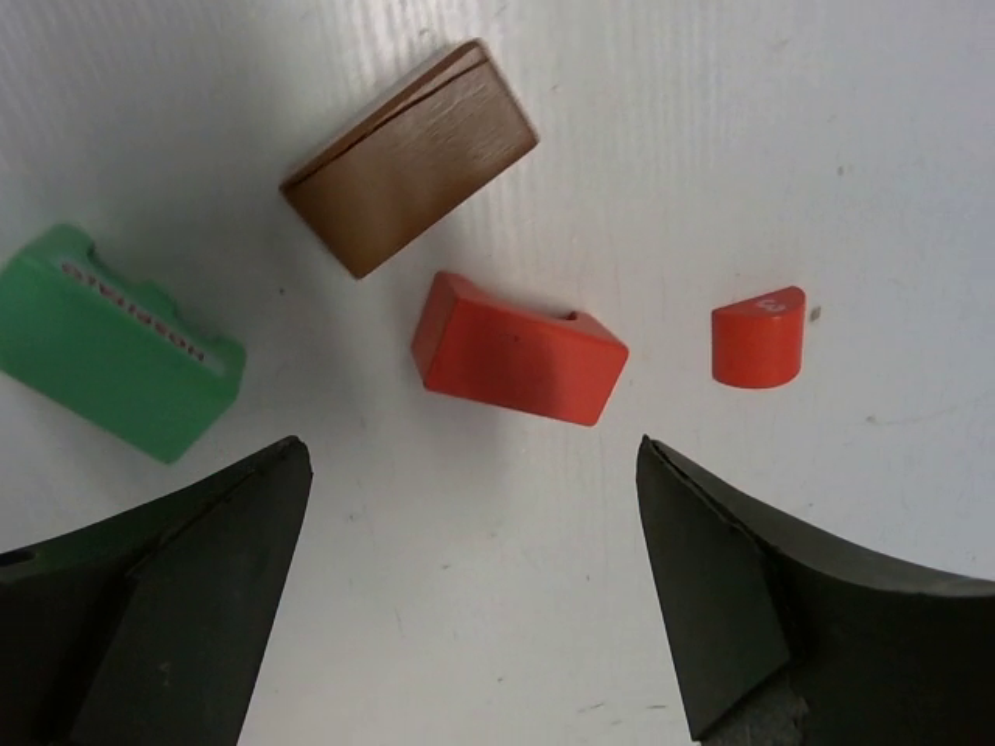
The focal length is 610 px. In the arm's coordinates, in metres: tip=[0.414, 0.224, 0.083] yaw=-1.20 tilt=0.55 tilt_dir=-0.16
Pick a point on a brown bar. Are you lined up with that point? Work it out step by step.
Brown bar: at (401, 170)
Going straight down, the gripper lands at: (441, 391)
Gap right in the image ~ -0.009 m
Gap up in the image ~ 0.062 m
Image right, in the arm's axes = (cos(yaw), sin(yaw)) = (cos(-1.20), sin(-1.20)) = (0.362, -0.932)
Image up, in the arm's axes = (-sin(yaw), cos(yaw)) = (0.932, 0.362)
Move = gap right * image right + gap up * image up = -0.009 * (0.362, -0.932) + 0.062 * (0.932, 0.362) = (0.055, 0.031) m
New position = tip + move = (0.414, 0.224) + (0.055, 0.031) = (0.469, 0.255) m
Length of the move = sqrt(0.055**2 + 0.031**2) = 0.063 m
Lined up (within 0.02 m)? 0.063 >= 0.02, so no
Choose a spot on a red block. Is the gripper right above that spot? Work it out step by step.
Red block: at (488, 350)
Going straight down, the gripper lands at: (441, 391)
Gap right in the image ~ 0.014 m
Gap up in the image ~ 0.012 m
Image right, in the arm's axes = (cos(yaw), sin(yaw)) = (cos(-1.20), sin(-1.20)) = (0.362, -0.932)
Image up, in the arm's axes = (-sin(yaw), cos(yaw)) = (0.932, 0.362)
Move = gap right * image right + gap up * image up = 0.014 * (0.362, -0.932) + 0.012 * (0.932, 0.362) = (0.016, -0.009) m
New position = tip + move = (0.414, 0.224) + (0.016, -0.009) = (0.430, 0.215) m
Length of the move = sqrt(0.016**2 + (-0.009)**2) = 0.018 m
Lined up (within 0.02 m)? 0.018 < 0.02, so yes
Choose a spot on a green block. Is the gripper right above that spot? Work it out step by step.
Green block: at (98, 341)
Going straight down, the gripper lands at: (441, 391)
Gap right in the image ~ -0.085 m
Gap up in the image ~ 0.024 m
Image right, in the arm's axes = (cos(yaw), sin(yaw)) = (cos(-1.20), sin(-1.20)) = (0.362, -0.932)
Image up, in the arm's axes = (-sin(yaw), cos(yaw)) = (0.932, 0.362)
Move = gap right * image right + gap up * image up = -0.085 * (0.362, -0.932) + 0.024 * (0.932, 0.362) = (-0.008, 0.088) m
New position = tip + move = (0.414, 0.224) + (-0.008, 0.088) = (0.406, 0.312) m
Length of the move = sqrt((-0.008)**2 + 0.088**2) = 0.088 m
Lined up (within 0.02 m)? 0.088 >= 0.02, so no
